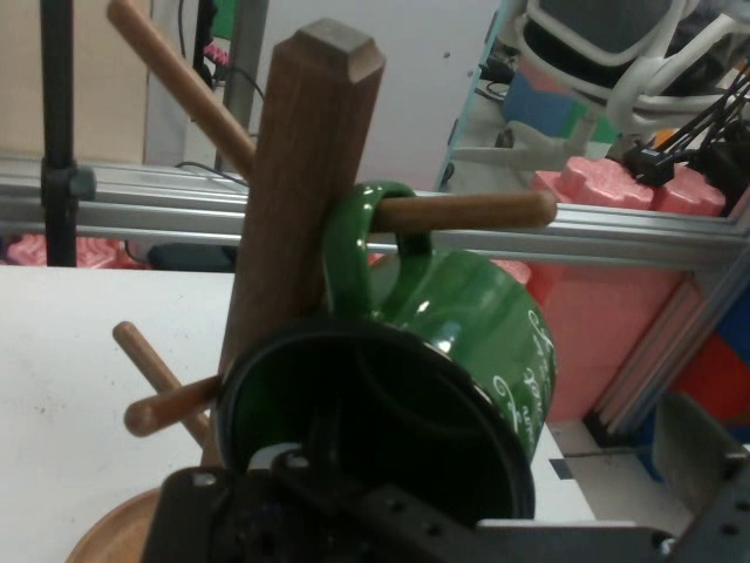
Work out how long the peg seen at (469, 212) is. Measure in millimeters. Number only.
49
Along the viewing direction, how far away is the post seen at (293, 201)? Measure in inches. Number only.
7.7
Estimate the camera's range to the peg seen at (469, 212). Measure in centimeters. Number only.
17.9
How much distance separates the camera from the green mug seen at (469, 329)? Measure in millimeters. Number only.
189
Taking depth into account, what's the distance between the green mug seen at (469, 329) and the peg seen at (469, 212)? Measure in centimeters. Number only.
3.2
